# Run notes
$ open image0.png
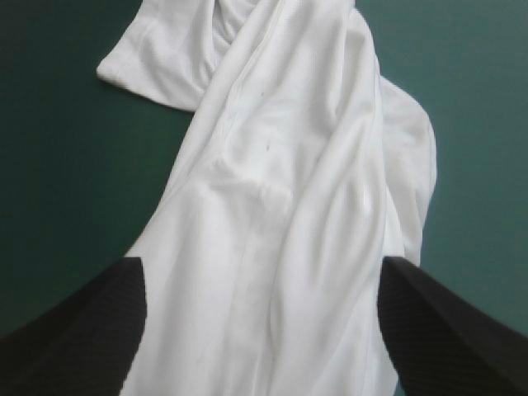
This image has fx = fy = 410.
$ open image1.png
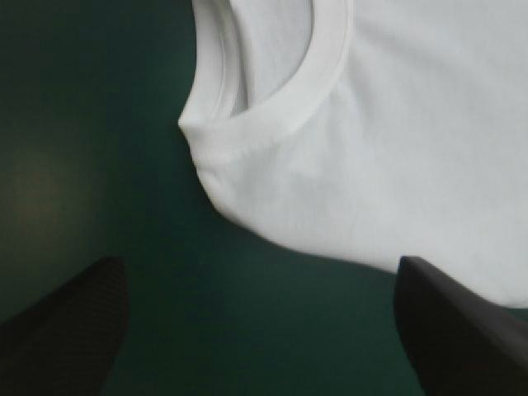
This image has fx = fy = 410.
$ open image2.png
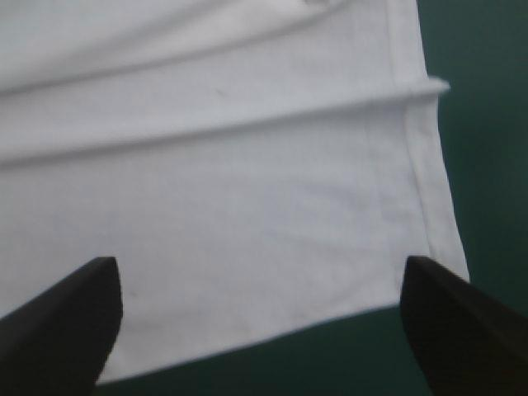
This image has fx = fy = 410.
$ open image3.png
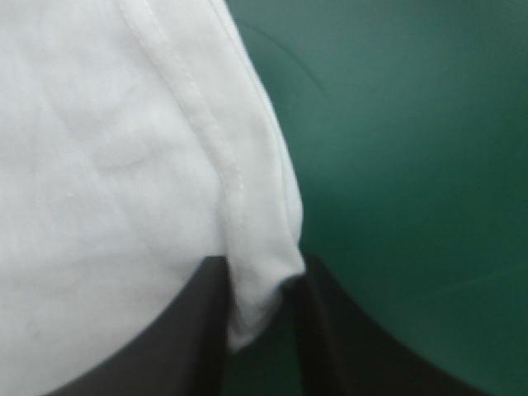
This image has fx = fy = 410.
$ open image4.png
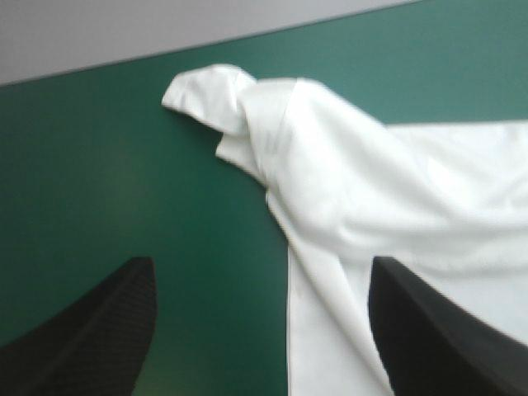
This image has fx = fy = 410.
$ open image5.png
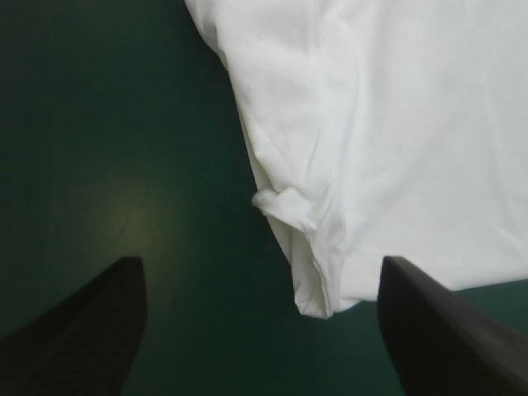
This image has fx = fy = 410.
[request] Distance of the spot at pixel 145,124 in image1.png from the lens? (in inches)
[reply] 9.1
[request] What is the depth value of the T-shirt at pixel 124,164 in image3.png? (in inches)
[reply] 4.5
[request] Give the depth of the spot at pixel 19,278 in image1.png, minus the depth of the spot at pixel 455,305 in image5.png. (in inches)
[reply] 5.6
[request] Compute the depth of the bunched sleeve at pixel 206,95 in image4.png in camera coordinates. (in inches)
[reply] 14.4
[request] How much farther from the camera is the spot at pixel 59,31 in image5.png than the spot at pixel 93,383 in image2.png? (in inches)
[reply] 7.3
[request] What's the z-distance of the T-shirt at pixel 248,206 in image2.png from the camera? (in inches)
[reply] 10.5
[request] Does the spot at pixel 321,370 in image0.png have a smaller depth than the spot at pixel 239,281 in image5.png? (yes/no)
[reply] Yes
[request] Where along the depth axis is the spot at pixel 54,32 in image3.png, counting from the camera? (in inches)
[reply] 4.2
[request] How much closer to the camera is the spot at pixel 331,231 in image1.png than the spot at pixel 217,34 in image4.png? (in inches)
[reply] 6.5
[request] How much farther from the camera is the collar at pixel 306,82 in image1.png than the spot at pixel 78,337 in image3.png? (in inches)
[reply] 4.5
